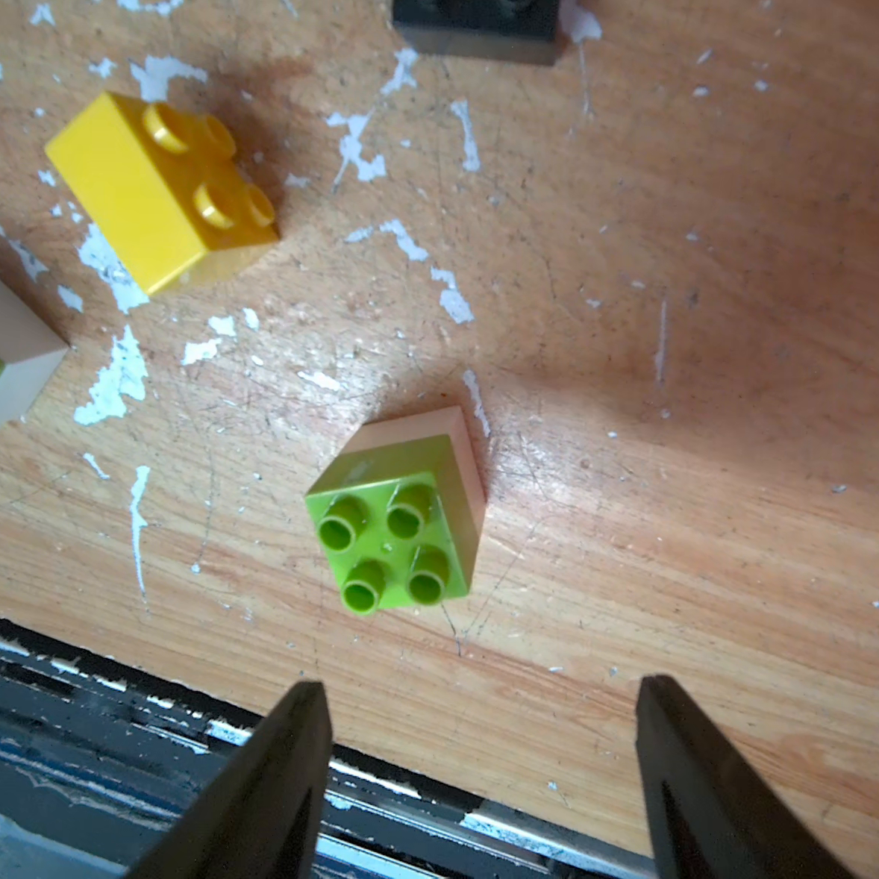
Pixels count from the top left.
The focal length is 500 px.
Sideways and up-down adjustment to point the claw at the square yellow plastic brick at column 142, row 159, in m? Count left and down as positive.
[0.069, -0.086]

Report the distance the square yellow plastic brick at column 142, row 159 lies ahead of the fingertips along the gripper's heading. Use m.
0.047

